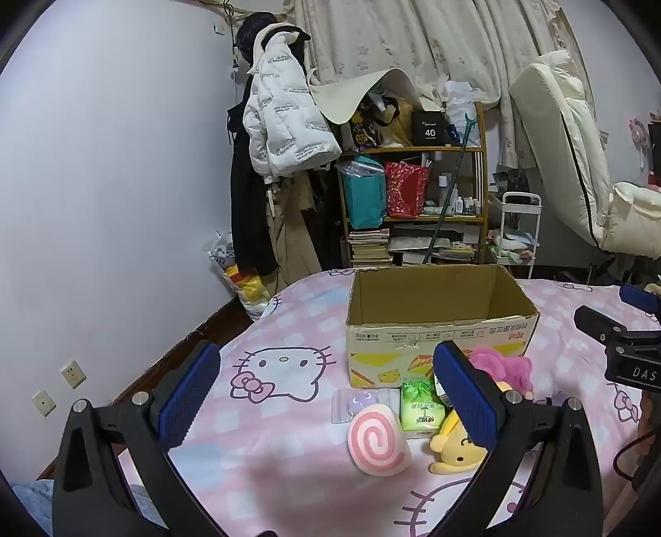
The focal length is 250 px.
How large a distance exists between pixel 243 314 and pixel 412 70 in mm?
1678

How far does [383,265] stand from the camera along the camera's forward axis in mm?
1219

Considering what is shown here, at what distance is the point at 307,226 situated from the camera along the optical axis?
1212mm

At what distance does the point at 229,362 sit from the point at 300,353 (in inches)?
5.12

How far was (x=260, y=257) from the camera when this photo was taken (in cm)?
112.3

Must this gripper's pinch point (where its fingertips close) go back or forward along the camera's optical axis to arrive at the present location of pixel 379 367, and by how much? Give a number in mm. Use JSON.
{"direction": "forward", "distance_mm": 157}

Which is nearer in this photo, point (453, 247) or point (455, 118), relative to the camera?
point (455, 118)

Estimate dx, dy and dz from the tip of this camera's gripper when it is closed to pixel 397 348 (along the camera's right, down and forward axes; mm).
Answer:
(79, 54, 138)

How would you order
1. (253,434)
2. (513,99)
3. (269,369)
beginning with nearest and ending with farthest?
(253,434)
(269,369)
(513,99)

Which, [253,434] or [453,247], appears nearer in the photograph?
[253,434]

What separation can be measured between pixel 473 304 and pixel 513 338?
0.462 ft

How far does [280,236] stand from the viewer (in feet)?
3.831

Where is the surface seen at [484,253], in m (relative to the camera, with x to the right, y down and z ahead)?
(0.751, -0.078, 1.048)

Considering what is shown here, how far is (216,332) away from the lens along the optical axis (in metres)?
1.212

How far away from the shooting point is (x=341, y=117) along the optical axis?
81.8cm

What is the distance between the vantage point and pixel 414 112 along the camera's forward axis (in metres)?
0.923

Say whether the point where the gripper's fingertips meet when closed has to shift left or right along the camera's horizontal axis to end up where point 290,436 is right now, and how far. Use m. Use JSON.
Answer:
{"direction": "left", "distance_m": 0.044}

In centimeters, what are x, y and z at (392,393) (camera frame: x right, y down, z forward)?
(8.6, 16.2, 29.8)

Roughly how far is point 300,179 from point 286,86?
45.3 centimetres

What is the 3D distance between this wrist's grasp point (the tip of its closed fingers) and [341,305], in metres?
0.394

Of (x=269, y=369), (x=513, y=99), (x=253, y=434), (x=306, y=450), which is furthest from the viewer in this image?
(x=513, y=99)

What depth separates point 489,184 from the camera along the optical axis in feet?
3.376

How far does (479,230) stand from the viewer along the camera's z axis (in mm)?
1059

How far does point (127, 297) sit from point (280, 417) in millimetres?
890

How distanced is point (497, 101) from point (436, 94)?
0.324 metres

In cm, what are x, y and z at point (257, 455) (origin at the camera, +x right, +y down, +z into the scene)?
(-8.1, 21.7, 23.2)
